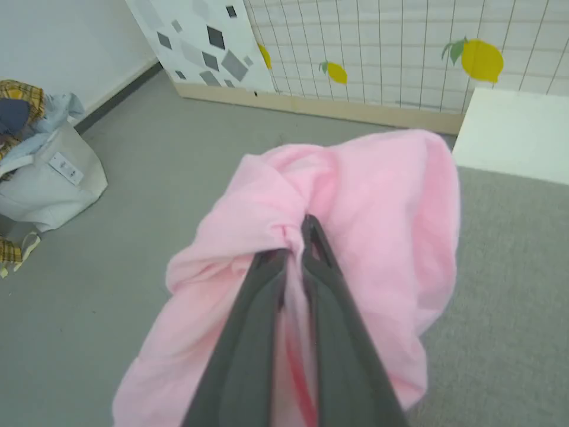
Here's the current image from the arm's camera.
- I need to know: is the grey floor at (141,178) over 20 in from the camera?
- Yes
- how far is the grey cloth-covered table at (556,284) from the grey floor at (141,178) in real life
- ~43.8 in
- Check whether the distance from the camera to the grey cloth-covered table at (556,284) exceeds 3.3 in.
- Yes
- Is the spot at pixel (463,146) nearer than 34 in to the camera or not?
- Yes
